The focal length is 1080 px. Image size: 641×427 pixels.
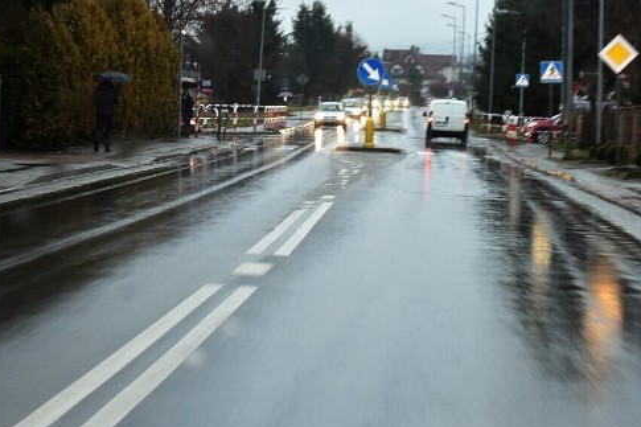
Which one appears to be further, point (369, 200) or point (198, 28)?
point (198, 28)

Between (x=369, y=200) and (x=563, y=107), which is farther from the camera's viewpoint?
(x=563, y=107)

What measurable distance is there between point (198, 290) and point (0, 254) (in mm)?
2844

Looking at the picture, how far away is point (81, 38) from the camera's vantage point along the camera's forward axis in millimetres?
30210

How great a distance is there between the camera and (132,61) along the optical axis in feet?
114

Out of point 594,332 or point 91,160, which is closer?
point 594,332

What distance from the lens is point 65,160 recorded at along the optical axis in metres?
24.5

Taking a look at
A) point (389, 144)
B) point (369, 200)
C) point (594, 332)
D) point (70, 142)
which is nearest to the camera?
point (594, 332)

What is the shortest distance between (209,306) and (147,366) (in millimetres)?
1818

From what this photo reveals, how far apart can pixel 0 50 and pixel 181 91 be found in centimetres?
1582

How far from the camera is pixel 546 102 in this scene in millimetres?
68020

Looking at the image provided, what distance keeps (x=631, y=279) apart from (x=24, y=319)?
5.41 metres

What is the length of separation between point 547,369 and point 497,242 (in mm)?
5936

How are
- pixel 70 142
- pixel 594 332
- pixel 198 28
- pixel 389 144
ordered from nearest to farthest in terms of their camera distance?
pixel 594 332, pixel 70 142, pixel 389 144, pixel 198 28

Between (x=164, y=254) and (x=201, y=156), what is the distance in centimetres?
1979

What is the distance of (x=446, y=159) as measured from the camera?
3133 centimetres

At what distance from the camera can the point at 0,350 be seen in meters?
6.40

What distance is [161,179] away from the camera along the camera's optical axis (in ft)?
69.3

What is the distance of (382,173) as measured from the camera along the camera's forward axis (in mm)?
23810

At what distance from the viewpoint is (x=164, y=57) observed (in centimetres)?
3882

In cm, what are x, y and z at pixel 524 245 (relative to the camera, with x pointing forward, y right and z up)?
(1197, 227, -35)

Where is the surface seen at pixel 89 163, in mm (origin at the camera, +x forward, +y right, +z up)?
(24176, -5145, 1125)

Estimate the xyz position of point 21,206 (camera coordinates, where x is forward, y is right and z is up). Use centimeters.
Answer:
(1524, -417, 10)
